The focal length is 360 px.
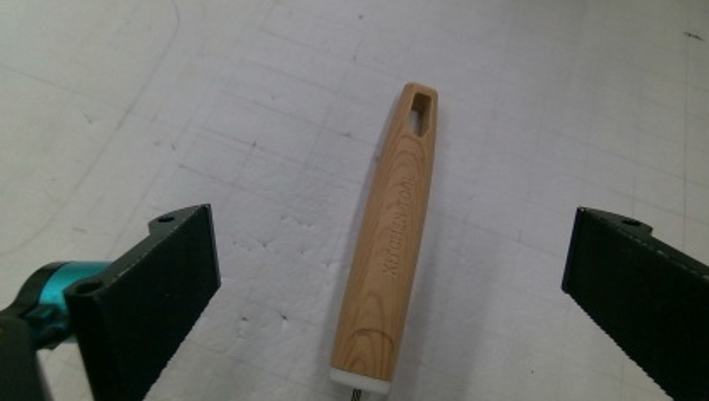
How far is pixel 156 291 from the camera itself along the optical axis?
2.72 inches

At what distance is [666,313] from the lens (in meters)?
0.066

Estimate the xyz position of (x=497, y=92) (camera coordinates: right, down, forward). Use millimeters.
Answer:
(70, -53, 177)

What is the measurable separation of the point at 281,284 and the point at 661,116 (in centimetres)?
20.3

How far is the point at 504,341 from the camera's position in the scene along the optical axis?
0.137 m

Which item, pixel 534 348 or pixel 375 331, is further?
pixel 534 348

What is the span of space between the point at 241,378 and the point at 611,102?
21.0 centimetres

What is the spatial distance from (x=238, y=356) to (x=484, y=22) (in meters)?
0.197

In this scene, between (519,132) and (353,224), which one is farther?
(519,132)

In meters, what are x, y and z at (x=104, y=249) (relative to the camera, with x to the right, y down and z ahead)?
(-0.093, 0.018, 0.134)

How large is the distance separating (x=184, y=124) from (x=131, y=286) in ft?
0.360

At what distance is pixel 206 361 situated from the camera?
0.125 m

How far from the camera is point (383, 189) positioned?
0.445 ft

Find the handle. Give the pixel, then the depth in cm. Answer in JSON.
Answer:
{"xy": [393, 243], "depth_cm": 12.7}

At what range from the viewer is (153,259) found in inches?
2.68

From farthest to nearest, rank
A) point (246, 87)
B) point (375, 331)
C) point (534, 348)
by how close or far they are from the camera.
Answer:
1. point (246, 87)
2. point (534, 348)
3. point (375, 331)

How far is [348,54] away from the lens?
0.577 feet

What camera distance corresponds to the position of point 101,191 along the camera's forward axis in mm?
141
